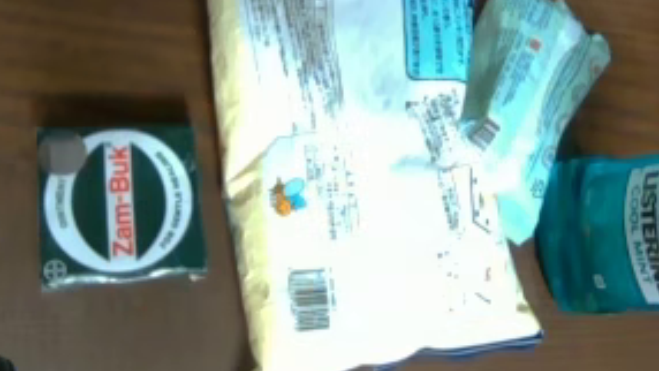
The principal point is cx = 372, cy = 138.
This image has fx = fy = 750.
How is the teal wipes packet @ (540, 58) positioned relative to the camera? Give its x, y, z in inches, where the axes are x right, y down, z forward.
(3.1, -1.5, 14.2)
